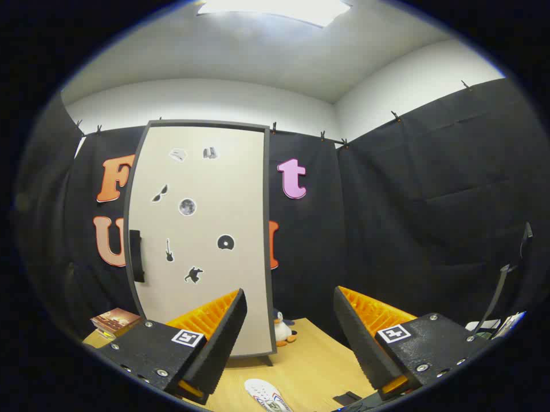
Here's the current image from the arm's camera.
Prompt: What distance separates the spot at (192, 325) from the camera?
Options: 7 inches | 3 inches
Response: 3 inches

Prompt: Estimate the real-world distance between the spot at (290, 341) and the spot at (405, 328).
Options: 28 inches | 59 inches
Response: 28 inches

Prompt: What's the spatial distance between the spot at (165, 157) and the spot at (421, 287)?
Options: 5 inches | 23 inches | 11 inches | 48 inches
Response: 48 inches

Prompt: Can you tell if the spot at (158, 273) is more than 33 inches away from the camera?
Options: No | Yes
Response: No

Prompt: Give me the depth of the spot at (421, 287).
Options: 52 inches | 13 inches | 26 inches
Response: 26 inches

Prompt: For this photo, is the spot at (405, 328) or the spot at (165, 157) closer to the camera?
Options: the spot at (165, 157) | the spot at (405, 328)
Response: the spot at (405, 328)

